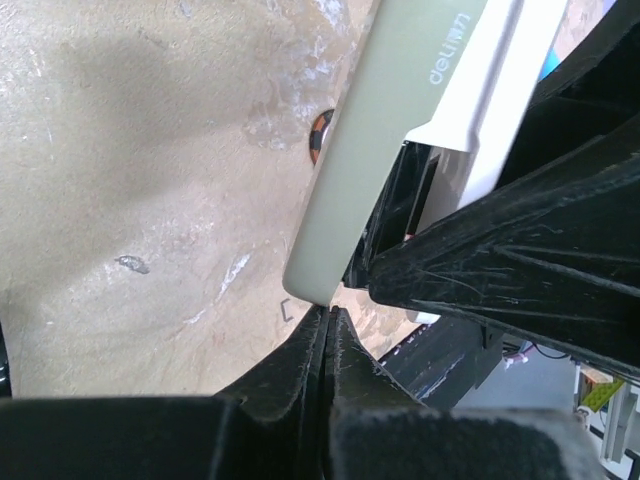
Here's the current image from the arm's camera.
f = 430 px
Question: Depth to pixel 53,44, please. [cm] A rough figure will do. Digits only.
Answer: 15

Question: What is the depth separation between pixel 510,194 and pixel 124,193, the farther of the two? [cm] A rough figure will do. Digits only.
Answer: 8

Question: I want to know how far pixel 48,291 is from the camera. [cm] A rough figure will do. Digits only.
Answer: 17

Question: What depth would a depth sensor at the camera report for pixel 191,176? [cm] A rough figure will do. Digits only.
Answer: 20

